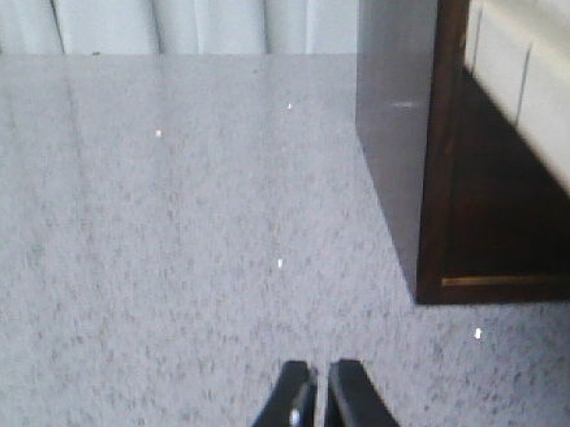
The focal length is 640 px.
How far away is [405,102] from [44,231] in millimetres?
213

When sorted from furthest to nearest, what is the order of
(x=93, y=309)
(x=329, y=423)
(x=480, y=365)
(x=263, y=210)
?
1. (x=263, y=210)
2. (x=93, y=309)
3. (x=480, y=365)
4. (x=329, y=423)

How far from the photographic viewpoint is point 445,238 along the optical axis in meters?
0.275

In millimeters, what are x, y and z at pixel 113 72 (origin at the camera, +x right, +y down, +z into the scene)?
(-174, -144, 671)

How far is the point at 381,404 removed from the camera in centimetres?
9.4

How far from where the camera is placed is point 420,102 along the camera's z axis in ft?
0.869

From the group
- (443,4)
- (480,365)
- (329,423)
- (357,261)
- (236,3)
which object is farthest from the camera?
(236,3)

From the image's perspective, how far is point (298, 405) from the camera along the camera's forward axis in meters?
0.093

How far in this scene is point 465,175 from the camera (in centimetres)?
26.2

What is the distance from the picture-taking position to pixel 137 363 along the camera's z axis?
0.265 meters

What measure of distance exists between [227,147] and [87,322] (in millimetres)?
216

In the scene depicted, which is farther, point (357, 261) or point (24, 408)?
point (357, 261)

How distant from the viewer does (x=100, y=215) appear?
38.5 cm

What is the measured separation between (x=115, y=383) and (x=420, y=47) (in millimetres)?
182

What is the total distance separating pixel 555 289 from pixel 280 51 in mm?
520

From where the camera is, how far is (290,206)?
0.390m

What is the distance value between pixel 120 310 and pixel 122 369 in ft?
0.138

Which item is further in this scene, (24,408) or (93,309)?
(93,309)

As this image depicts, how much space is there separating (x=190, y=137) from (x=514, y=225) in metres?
0.292

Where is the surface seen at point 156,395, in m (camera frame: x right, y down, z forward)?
(-0.049, 0.070, 0.249)

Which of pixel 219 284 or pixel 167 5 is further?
pixel 167 5

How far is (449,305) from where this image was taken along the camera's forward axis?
29.2 centimetres

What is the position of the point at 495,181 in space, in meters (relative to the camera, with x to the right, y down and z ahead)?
(0.088, -0.013, 0.263)
